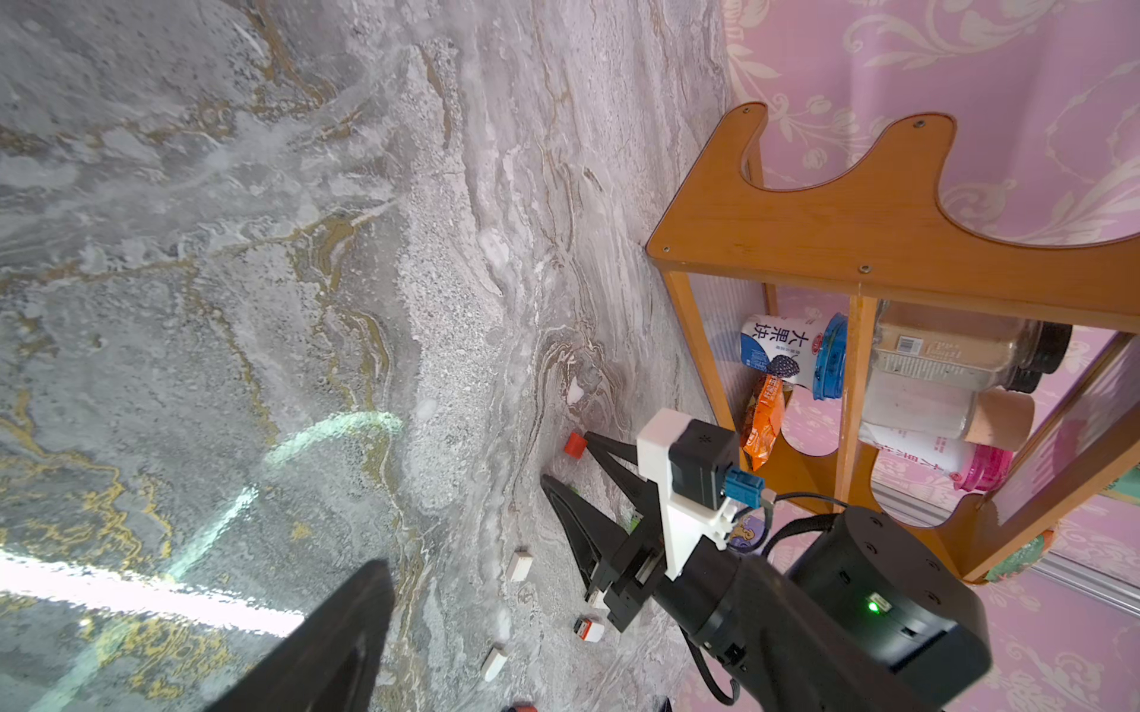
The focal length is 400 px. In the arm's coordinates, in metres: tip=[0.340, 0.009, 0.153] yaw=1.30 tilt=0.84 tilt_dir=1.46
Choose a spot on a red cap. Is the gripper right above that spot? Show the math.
Red cap: pixel (576, 446)
Spot straight below the gripper: (342, 394)
Error right in the picture ≈ 0.160 m
Error up in the picture ≈ -0.100 m
Picture right, in the arm's axes = (cos(yaw), sin(yaw)) = (cos(1.30), sin(1.30)) = (0.267, 0.964)
Picture up, in the arm's axes = (-sin(yaw), cos(yaw)) = (-0.964, 0.267)
Move = error right × picture right + error up × picture up = 0.160 × (0.267, 0.964) + (-0.100) × (-0.964, 0.267) = (0.139, 0.128) m
New position = tip + move = (0.340, 0.009) + (0.139, 0.128) = (0.479, 0.137) m
Length of the move = √(0.139² + 0.128²) = 0.189 m
Lined up (within 0.02 m)? 0.189 ≥ 0.02, so no
